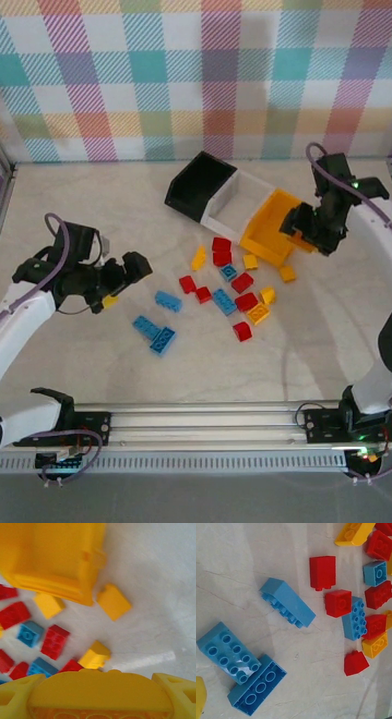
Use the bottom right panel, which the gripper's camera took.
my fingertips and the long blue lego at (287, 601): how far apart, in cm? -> 12.7
